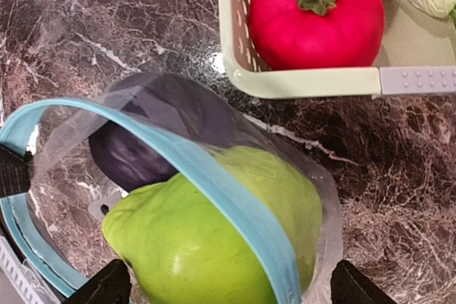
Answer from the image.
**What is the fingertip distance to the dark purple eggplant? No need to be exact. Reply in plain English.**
The dark purple eggplant is 7 cm away.

